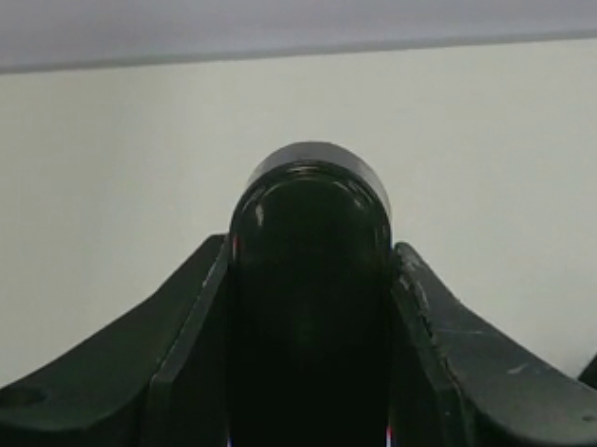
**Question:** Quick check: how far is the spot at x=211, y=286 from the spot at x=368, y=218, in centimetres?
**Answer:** Looks like 2.7 centimetres.

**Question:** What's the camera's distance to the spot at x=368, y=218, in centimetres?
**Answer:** Around 11.9 centimetres.

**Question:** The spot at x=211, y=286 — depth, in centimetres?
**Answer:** I'd estimate 11.7 centimetres.

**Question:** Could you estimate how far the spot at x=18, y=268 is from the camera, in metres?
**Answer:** It's about 0.529 metres away.

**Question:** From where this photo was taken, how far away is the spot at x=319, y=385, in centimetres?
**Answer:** Around 12.2 centimetres.

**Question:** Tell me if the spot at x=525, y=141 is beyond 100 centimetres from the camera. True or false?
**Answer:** false

